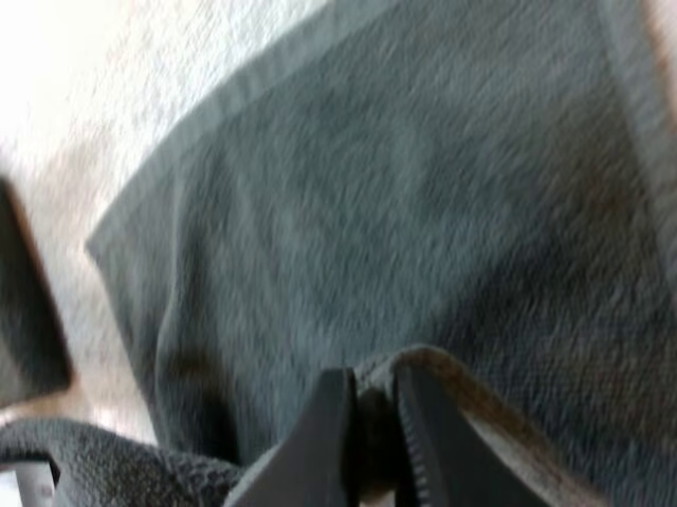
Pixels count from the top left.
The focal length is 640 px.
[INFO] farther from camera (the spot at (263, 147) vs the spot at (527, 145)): the spot at (263, 147)
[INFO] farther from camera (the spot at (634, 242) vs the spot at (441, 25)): the spot at (441, 25)
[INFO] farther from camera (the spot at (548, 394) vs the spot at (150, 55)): the spot at (150, 55)
